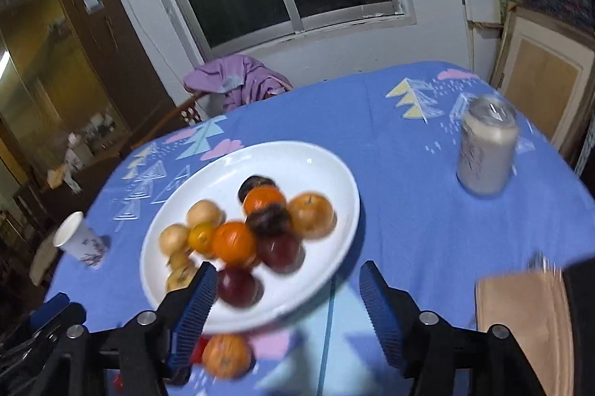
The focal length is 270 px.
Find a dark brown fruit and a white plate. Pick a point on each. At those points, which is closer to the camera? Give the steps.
Dark brown fruit: at (269, 222), depth ≈ 22.3 cm
White plate: at (300, 167), depth ≈ 32.9 cm
Depths: 22.3 < 32.9
Closer to the camera: dark brown fruit
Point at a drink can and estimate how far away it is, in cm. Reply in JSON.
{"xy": [490, 121], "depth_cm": 18.0}
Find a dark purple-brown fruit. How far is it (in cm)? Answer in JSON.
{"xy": [238, 288], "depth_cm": 20.9}
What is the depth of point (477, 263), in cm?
18.6
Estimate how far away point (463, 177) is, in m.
0.24
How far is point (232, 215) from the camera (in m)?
0.32
